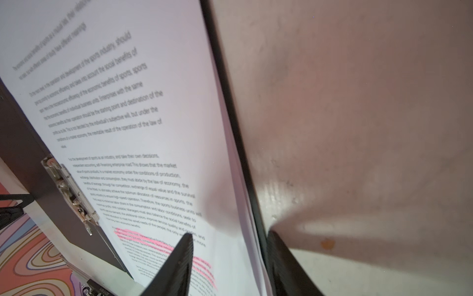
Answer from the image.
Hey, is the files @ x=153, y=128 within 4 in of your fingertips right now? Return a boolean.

True

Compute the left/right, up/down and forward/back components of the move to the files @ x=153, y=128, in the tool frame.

1.5 in to the left / 2.2 in up / 0.9 in forward

